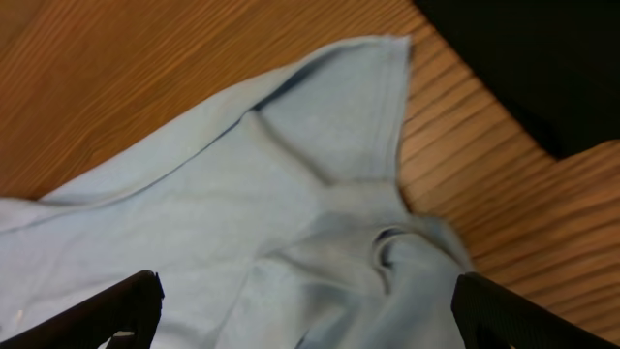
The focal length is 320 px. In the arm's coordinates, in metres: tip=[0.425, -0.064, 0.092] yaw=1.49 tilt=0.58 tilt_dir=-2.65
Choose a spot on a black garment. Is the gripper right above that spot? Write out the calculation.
Black garment: at (539, 47)
Spot straight below the gripper: (360, 242)
Gap right in the image ~ 0.091 m
Gap up in the image ~ 0.104 m
Image right, in the arm's axes = (cos(yaw), sin(yaw)) = (cos(1.49), sin(1.49)) = (0.081, 0.997)
Image up, in the arm's axes = (-sin(yaw), cos(yaw)) = (-0.997, 0.081)
Move = gap right * image right + gap up * image up = 0.091 * (0.081, 0.997) + 0.104 * (-0.997, 0.081) = (-0.096, 0.099) m
Target = tip + move = (0.425, -0.064) + (-0.096, 0.099) = (0.329, 0.035) m
Distance to move = sqrt((-0.096)**2 + 0.099**2) = 0.138 m
Lined up (within 0.02 m)? 0.138 >= 0.02, so no
